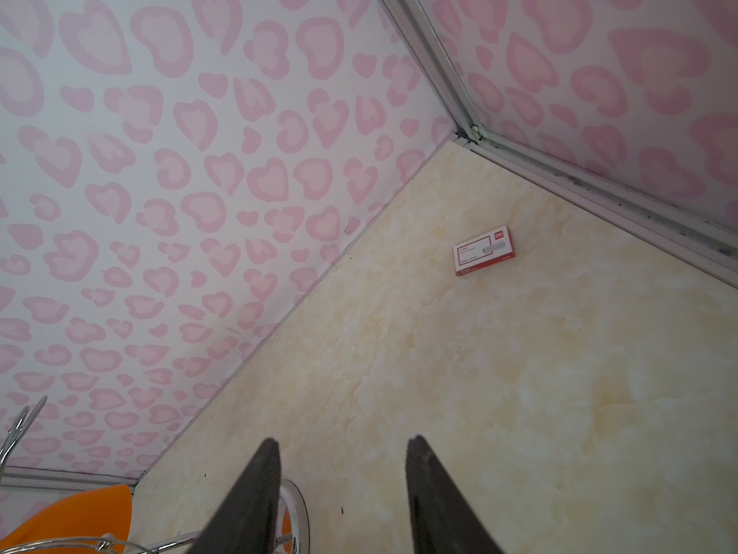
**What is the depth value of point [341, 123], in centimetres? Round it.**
51 centimetres

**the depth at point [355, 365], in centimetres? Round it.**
47 centimetres

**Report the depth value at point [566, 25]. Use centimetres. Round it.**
29 centimetres

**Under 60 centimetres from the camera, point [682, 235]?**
yep

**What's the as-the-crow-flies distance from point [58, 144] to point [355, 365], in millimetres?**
515 millimetres

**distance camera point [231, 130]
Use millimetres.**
458 millimetres

